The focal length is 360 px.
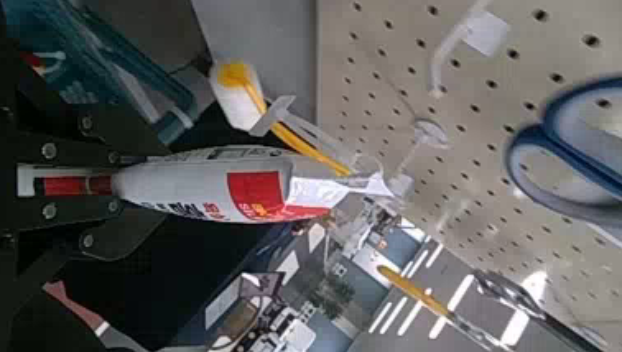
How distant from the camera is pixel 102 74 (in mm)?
389

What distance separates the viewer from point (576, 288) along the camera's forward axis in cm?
35.8

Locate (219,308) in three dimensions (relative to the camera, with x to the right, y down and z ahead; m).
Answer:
(-0.439, 0.640, 1.706)

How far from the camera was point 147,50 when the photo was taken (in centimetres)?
52.0

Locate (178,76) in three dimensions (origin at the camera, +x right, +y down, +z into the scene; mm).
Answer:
(-219, -165, 599)

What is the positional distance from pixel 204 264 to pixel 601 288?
1.470 metres

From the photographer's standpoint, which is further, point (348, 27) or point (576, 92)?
point (348, 27)

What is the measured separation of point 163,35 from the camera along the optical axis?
1.727 feet

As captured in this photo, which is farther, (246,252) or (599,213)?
(246,252)

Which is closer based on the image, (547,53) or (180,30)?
(547,53)

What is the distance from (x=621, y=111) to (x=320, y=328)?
16.651 feet

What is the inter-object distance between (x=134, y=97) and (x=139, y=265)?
1471mm

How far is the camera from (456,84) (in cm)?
26.7

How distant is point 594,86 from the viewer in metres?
0.113

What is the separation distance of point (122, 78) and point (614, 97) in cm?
36.9

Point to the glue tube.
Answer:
[214, 185]

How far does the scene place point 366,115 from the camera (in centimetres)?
38.1

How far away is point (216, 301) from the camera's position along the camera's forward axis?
1.580 metres
